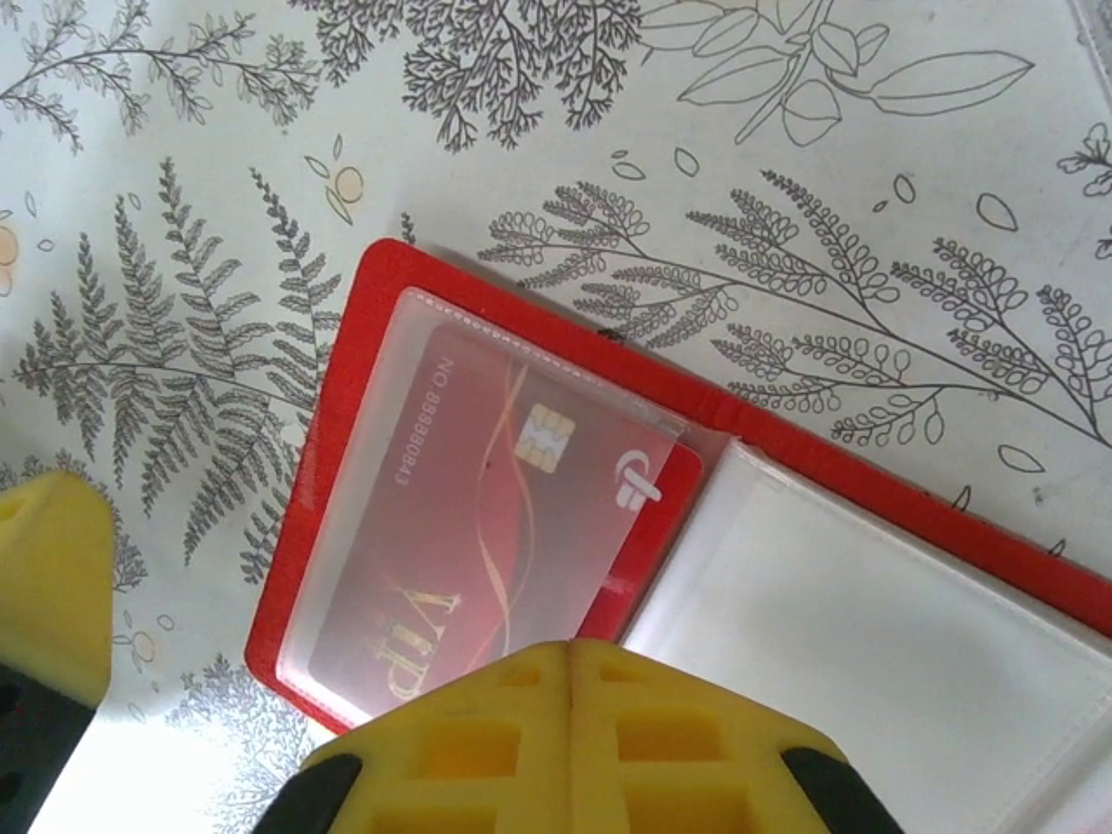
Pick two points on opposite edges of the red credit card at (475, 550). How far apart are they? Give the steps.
True span ≈ 4.8 cm
Endpoints: (371, 497), (589, 609)
Span in the image = sqrt((589 - 371)^2 + (609 - 497)^2) = 245 px
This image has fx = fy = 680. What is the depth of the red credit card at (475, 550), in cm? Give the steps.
Distance = focal length * true span / span in the image = 680 * 4.8 / 245 = 13.3 cm
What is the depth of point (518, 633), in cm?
13.0
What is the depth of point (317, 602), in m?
0.144
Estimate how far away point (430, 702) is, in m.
0.073
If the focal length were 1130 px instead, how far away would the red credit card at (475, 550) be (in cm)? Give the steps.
Distance = focal length * true span / span in the image = 1130 * 4.8 / 245 = 22.1 cm
